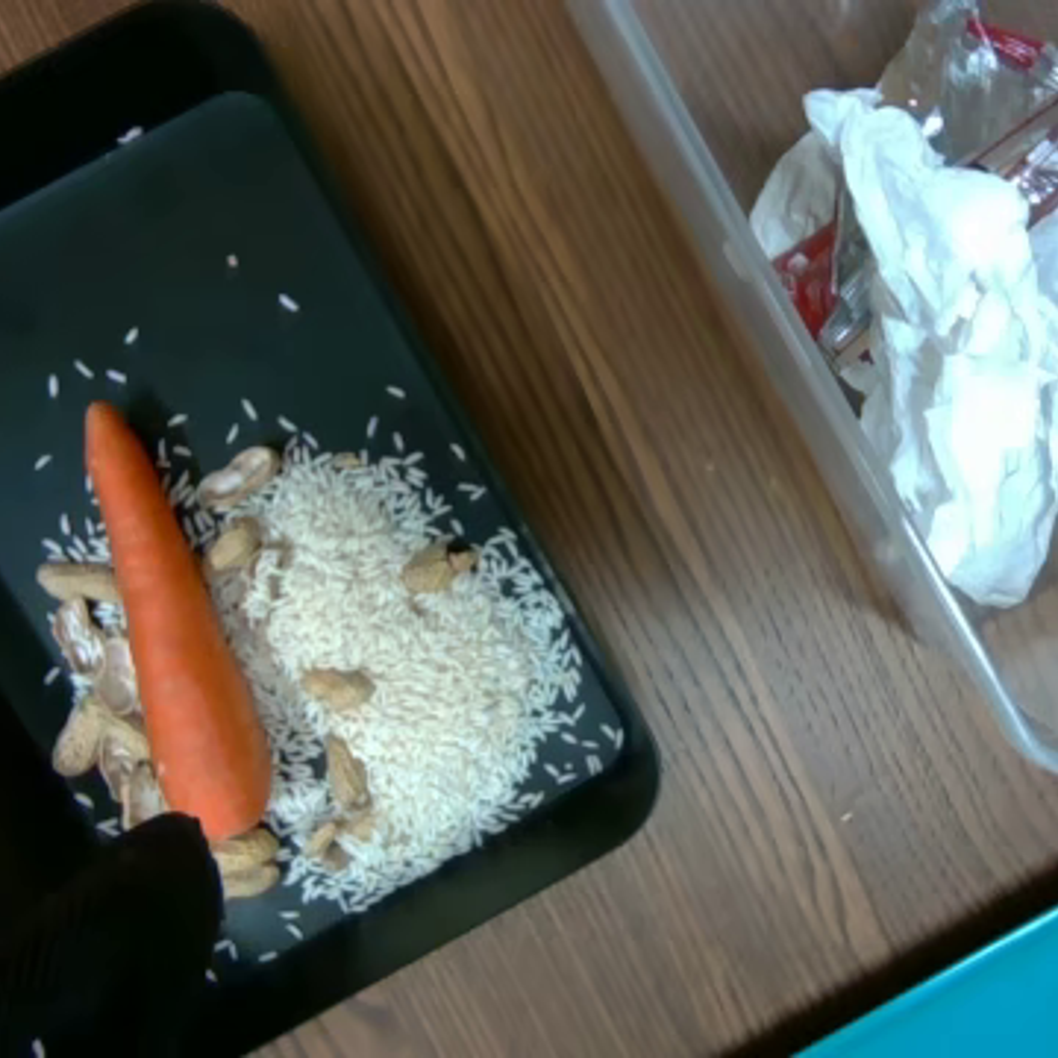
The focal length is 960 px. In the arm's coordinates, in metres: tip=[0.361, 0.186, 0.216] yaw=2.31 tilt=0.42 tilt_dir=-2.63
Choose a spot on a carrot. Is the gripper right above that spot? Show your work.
Carrot: pixel (195, 700)
Spot straight below the gripper: (605, 606)
Offset right in the picture: about -0.122 m
Offset up in the picture: about -0.025 m
Picture right, in the arm's axes = (cos(yaw), sin(yaw)) = (cos(2.31), sin(2.31)) = (-0.674, 0.739)
Picture up, in the arm's axes = (-sin(yaw), cos(yaw)) = (-0.739, -0.674)
Move = offset right * picture right + offset up * picture up = -0.122 * (-0.674, 0.739) + (-0.025) * (-0.739, -0.674) = (0.101, -0.073) m
Target = tip + move = (0.361, 0.186) + (0.101, -0.073) = (0.462, 0.113) m
Length of the move = sqrt(0.101^2 + (-0.073)^2) = 0.125 m
Lined up (within 0.02 m)? 0.125 >= 0.02, so no
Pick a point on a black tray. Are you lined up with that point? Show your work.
Black tray: pixel (27, 230)
Spot straight below the gripper: (605, 606)
Offset right in the picture: about -0.179 m
Offset up in the picture: about 0.117 m
Picture right, in the arm's axes = (cos(yaw), sin(yaw)) = (cos(2.31), sin(2.31)) = (-0.674, 0.739)
Picture up, in the arm's axes = (-sin(yaw), cos(yaw)) = (-0.739, -0.674)
Move = offset right * picture right + offset up * picture up = -0.179 * (-0.674, 0.739) + 0.117 * (-0.739, -0.674) = (0.034, -0.211) m
Target = tip + move = (0.361, 0.186) + (0.034, -0.211) = (0.395, -0.025) m
Length of the move = sqrt(0.034^2 + (-0.211)^2) = 0.214 m
Lined up (within 0.02 m)? 0.214 >= 0.02, so no
